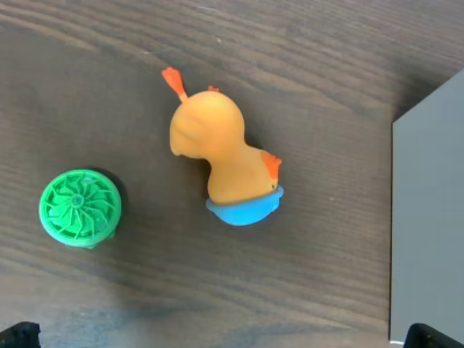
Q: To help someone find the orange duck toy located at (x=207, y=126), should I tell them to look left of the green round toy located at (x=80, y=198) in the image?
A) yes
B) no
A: B)
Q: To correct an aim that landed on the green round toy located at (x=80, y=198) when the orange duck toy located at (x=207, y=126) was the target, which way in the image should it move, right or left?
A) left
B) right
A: B)
